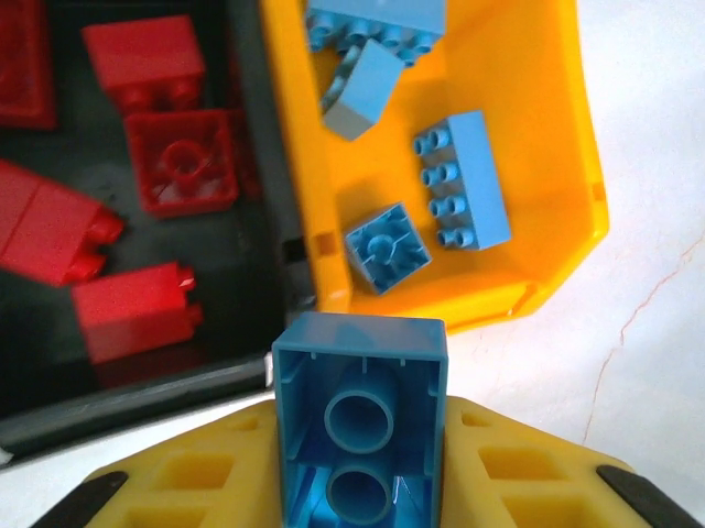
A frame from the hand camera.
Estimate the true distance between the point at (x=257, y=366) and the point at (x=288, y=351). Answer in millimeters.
The distance is about 86mm.
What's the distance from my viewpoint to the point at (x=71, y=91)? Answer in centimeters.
Approximately 17.4cm.
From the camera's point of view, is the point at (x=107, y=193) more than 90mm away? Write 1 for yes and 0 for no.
1
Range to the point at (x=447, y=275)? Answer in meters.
Its depth is about 0.228m.
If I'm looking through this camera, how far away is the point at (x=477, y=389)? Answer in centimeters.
24.5cm.
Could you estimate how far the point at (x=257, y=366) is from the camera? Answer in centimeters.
16.1cm from the camera.
